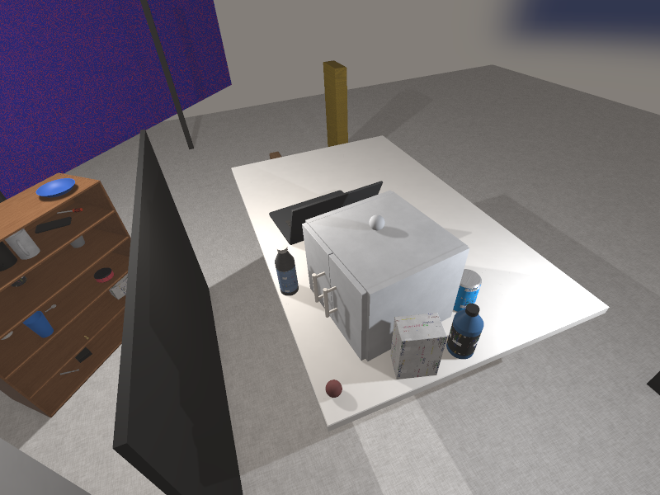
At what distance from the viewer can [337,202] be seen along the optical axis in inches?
45.81

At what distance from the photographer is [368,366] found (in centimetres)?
88.6

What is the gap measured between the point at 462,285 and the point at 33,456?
1.879 m

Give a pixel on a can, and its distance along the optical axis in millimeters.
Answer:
[467, 289], 935 millimeters

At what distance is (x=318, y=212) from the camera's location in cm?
116.1

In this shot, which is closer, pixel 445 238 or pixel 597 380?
pixel 445 238

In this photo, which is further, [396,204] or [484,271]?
[484,271]

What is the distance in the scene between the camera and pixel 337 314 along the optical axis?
93.6 cm

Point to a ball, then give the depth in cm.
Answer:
[333,388], 80.7 cm

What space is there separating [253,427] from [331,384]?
0.921m

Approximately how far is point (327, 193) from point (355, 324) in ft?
2.681

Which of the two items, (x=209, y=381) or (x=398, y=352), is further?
(x=209, y=381)

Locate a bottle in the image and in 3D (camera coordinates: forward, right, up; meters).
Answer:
(465, 332), at (0.821, 0.319, -0.199)

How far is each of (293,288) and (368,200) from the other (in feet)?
1.146

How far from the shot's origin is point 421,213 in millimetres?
946

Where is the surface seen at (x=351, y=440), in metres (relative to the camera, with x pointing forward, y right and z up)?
(1.469, 0.092, -0.813)

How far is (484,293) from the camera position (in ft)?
3.450

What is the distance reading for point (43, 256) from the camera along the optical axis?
4.808ft

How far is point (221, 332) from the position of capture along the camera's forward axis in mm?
1927

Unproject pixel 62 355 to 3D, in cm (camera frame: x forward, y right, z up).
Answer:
(166.5, -127.6, -51.3)
